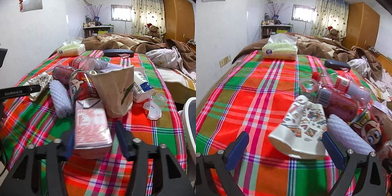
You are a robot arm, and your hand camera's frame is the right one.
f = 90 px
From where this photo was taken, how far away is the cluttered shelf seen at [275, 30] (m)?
1.830 m.
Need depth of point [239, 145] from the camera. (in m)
0.074 m.
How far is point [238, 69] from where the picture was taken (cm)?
25.4 cm.
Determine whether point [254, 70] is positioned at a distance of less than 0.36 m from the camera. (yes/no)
Yes.
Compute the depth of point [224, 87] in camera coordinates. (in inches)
7.2 in.
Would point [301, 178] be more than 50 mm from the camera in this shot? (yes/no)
Yes.
